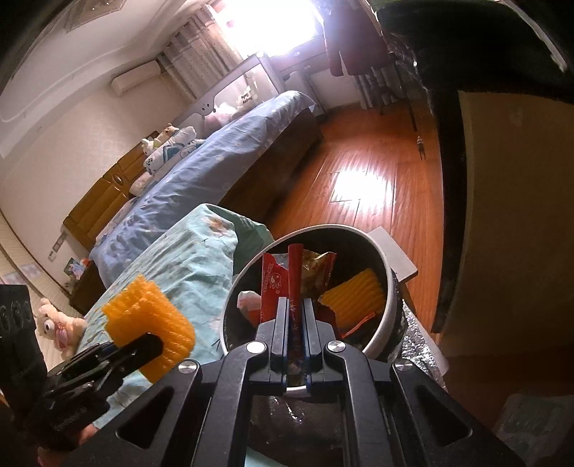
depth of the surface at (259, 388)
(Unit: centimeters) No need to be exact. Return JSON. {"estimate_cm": 7}
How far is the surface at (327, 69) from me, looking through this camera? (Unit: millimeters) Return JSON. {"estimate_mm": 1805}
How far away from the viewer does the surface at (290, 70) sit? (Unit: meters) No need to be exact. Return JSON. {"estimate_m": 1.84}
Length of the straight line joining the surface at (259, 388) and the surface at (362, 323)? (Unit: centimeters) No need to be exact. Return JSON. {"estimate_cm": 16}
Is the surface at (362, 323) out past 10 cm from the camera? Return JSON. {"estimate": true}
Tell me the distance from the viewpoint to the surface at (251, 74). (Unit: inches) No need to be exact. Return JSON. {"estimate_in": 58}
